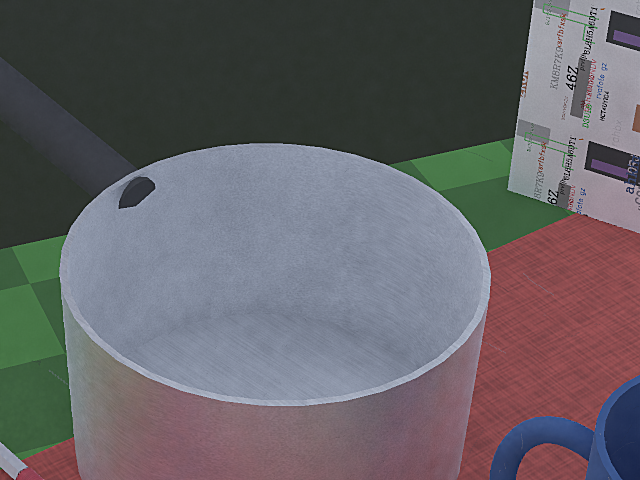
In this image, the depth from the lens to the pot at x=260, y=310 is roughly 78.5 cm.
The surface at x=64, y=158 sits 72.3 cm from the camera.
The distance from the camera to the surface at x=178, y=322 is 77.3 cm.
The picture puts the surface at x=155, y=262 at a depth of 74.5 cm.
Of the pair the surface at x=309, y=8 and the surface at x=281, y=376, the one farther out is the surface at x=309, y=8.
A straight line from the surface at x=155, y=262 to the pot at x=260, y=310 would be 6.4 cm long.
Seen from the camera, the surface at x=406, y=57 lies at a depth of 129.8 cm.
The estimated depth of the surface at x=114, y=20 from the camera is 116.9 cm.
